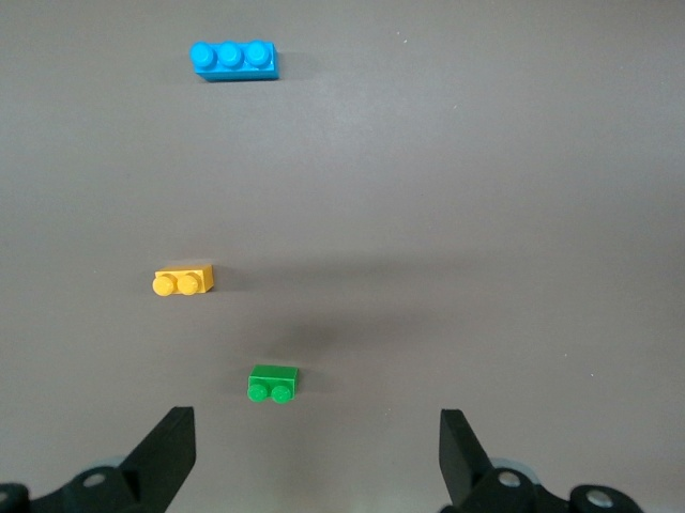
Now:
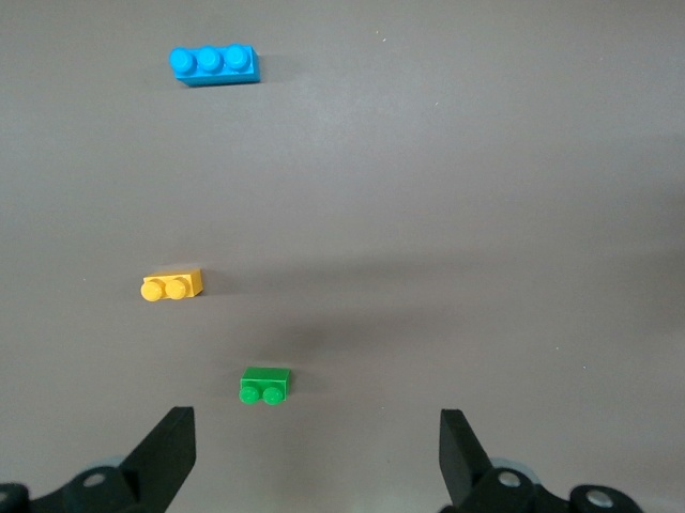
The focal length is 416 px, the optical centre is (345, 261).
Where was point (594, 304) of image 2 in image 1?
[604, 312]
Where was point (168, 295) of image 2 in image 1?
[180, 290]
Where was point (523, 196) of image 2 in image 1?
[538, 202]
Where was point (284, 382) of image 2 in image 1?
[292, 380]
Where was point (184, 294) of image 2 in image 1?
[196, 290]
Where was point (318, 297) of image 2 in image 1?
[329, 297]
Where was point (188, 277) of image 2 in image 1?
[200, 273]
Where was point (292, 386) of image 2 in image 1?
[300, 385]
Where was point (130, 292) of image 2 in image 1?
[140, 286]
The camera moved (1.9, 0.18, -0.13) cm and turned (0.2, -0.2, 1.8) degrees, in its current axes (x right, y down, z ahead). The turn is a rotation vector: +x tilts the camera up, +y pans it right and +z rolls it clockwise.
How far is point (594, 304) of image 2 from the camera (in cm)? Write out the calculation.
Same point in image 1: (604, 312)
Lens distortion: small
Corrected for the turn = (604, 312) rotated by (-0.2, 0.2, -1.8) degrees = (608, 305)
Shift in x = 608 - 594 = 14 px
Pixels from centre = 608 - 345 = 263 px
Depth = (focal length * move right - pixels from centre * move ahead) / shift = (416 * 1.9 - 263 * (-0.13)) / 14 = (790.4 - (-34.19)) / 14 = 824.59 / 14 = 58.9 cm
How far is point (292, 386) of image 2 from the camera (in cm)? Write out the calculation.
Same point in image 1: (300, 385)
Lens distortion: small
Corrected for the turn = (300, 385) rotated by (-0.2, 0.2, -1.8) degrees = (305, 388)
Shift in x = 305 - 292 = 13 px
Pixels from centre = 305 - 345 = -40 px
Depth = (focal length * move right - pixels from centre * move ahead) / shift = (416 * 1.9 - (-40) * (-0.13)) / 13 = (790.4 - 5.2) / 13 = 785.2 / 13 = 60.4 cm
